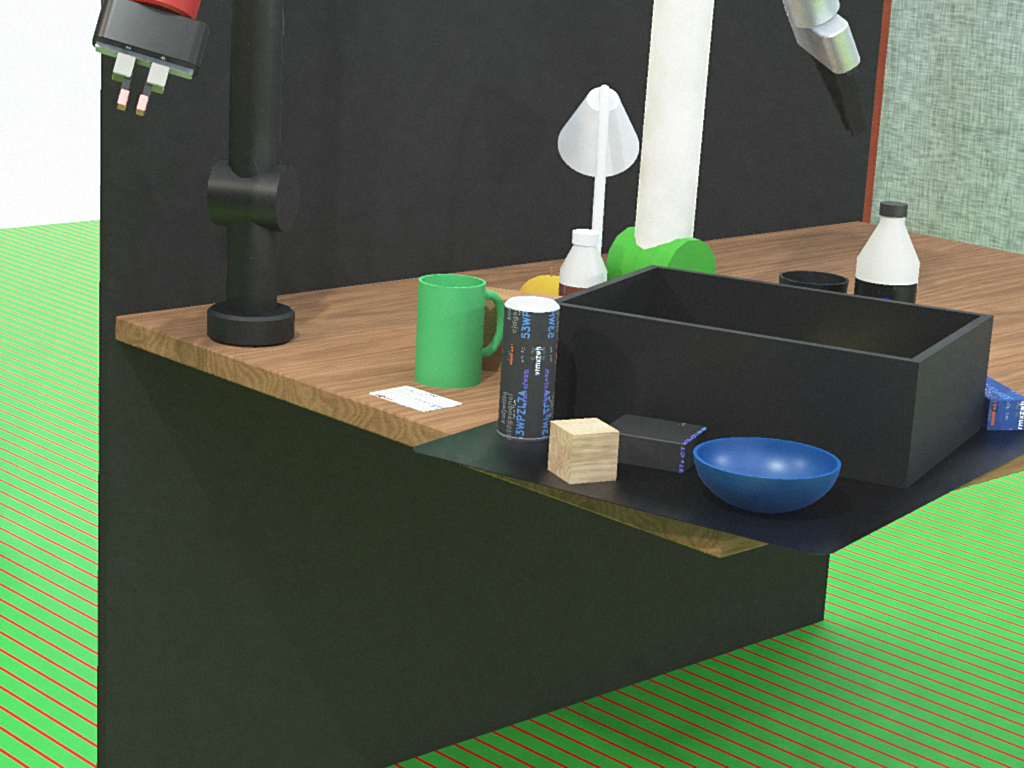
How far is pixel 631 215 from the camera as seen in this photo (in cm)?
299.9

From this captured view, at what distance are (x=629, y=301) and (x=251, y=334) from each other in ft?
1.400

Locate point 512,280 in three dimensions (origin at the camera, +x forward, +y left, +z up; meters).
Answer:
(2.751, -0.001, 0.138)

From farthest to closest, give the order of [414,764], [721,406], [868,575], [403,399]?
[868,575] > [414,764] > [403,399] > [721,406]

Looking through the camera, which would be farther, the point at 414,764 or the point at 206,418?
the point at 414,764

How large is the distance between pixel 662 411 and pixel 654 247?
348 mm

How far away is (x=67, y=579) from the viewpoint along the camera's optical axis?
11.662ft

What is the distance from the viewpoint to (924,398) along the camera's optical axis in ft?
6.274

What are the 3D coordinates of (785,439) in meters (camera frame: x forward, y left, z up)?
(1.952, -0.258, -0.052)

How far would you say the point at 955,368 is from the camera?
1997mm

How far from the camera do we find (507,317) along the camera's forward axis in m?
1.968

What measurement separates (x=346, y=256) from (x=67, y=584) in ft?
3.806

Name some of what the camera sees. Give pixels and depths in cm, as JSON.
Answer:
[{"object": "card", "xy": [415, 398], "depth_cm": 212.5}, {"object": "box", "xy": [658, 443], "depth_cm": 191.5}]

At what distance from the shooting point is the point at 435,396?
7.012 ft

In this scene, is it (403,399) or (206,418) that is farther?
(206,418)

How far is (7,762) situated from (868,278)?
4.583 feet

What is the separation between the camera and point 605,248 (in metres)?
2.976

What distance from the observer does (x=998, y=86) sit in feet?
17.021
